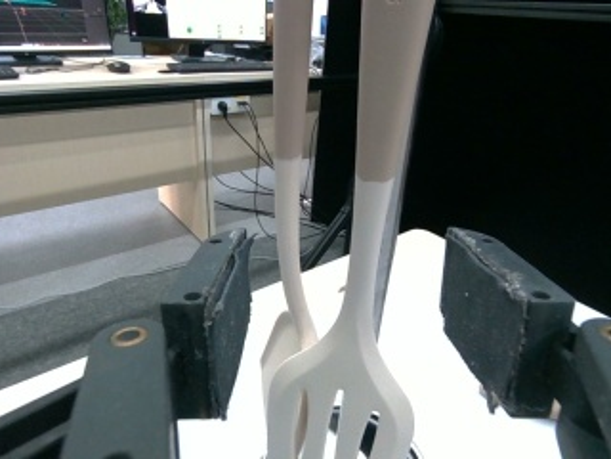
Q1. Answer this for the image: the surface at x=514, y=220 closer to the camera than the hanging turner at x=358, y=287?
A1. No.

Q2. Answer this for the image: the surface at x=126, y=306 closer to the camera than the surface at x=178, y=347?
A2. No.

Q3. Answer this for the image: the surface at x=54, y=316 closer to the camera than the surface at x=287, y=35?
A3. No.

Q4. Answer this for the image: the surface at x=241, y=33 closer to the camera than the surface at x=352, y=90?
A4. No.

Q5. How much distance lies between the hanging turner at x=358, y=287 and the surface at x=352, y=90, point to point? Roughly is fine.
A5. Approximately 1.4 metres.

